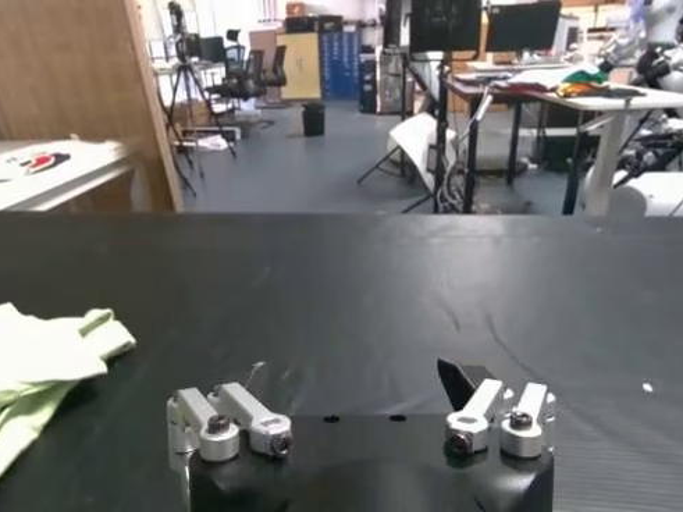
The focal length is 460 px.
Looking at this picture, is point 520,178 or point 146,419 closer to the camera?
point 146,419

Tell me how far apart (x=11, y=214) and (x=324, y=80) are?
691.2cm

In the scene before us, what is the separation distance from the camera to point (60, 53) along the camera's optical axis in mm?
1340

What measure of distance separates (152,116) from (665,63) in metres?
2.217

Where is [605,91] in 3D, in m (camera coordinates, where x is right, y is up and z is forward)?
(0.812, 0.507, 1.423)

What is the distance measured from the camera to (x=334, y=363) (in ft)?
1.127

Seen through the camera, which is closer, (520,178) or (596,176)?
(596,176)

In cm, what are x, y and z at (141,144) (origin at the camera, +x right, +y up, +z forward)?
(-53.1, 29.6, 120.0)

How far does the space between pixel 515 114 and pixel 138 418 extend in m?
3.326

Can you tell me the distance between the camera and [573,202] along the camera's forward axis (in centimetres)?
221.0

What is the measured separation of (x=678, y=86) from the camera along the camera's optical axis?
82.83 inches

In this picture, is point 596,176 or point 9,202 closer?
point 9,202

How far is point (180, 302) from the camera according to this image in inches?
16.94

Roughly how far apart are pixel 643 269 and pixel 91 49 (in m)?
1.511

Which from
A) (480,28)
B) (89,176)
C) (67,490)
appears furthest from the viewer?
(480,28)

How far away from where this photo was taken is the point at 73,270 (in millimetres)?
500

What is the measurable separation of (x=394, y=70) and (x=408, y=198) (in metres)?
3.433

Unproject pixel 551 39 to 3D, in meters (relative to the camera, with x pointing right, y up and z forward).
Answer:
(1.552, 1.598, 3.420)

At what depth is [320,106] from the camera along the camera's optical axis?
521.7cm

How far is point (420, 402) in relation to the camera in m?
0.303

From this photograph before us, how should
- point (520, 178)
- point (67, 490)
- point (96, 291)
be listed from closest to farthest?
point (67, 490), point (96, 291), point (520, 178)

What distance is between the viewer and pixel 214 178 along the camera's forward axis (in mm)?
3857

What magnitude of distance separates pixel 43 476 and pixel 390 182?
3.342 m
